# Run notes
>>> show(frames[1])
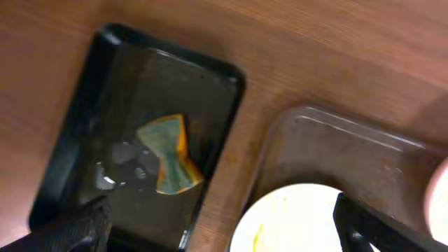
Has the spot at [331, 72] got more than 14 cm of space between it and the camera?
yes
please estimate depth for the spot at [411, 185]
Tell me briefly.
Depth: 29.1 cm.
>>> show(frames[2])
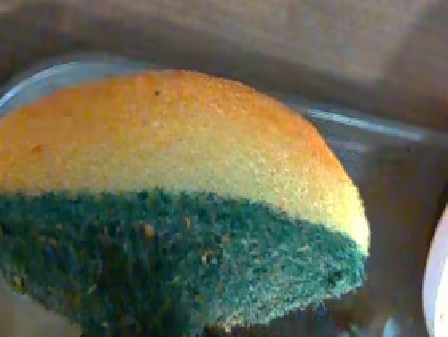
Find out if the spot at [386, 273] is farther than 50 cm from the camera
no
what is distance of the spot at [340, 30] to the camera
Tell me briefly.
The camera is 23.2 cm from the spot at [340, 30].
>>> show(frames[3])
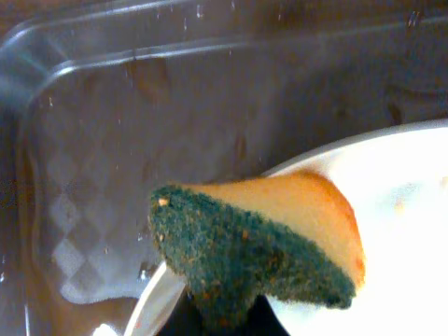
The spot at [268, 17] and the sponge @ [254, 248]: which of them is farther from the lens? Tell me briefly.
It's the spot at [268, 17].
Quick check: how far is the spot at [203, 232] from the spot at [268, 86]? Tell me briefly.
I get 4.8 cm.
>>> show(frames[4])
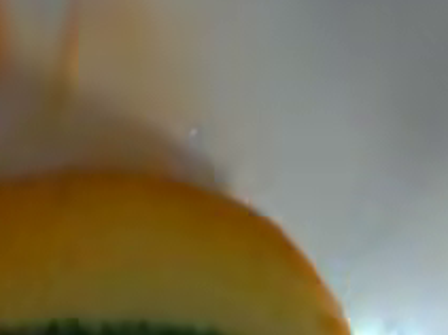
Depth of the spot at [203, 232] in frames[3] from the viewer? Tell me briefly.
It's 6.5 cm away.
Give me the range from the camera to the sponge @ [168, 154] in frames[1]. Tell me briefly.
27.5 cm or so.
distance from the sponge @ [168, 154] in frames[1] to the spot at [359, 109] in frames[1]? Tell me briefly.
Close to 25.0 cm.
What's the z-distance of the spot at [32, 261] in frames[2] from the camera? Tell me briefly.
Somewhere near 7.1 cm.
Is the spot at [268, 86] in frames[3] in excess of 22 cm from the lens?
no
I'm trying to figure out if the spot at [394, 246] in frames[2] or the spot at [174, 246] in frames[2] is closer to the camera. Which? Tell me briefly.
The spot at [174, 246] in frames[2], I think.
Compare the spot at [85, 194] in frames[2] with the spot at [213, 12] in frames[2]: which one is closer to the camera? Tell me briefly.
Pretty sure it's the spot at [85, 194] in frames[2].
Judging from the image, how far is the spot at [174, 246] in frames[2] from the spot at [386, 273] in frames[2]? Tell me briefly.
Somewhere around 22.4 cm.
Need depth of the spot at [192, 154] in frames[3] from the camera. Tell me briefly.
The camera is 9.8 cm from the spot at [192, 154] in frames[3].
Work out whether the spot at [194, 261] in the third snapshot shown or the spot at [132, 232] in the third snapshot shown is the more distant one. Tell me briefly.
The spot at [132, 232] in the third snapshot shown is deeper.
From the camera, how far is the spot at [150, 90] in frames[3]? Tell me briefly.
10.1 cm, roughly.
